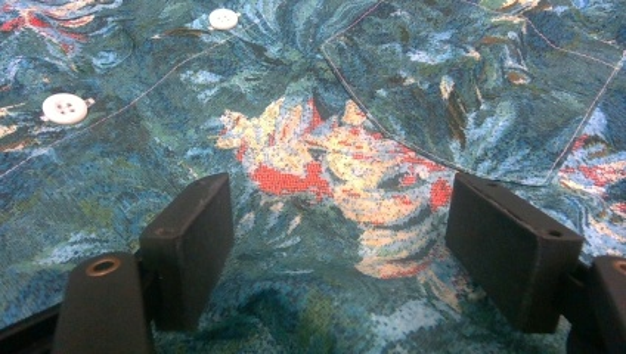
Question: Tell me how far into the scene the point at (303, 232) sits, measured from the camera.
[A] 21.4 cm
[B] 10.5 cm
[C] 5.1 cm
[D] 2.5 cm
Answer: B

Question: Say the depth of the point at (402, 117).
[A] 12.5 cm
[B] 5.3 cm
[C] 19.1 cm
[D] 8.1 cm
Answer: A

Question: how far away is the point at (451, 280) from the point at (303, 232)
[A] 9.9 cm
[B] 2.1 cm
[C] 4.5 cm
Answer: C

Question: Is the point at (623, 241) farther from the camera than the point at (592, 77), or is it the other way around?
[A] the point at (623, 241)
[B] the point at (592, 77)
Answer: B

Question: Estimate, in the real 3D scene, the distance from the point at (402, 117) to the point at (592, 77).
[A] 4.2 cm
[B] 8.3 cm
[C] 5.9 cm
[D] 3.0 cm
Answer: B

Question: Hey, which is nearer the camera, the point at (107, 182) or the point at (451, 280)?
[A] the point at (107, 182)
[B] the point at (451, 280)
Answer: B

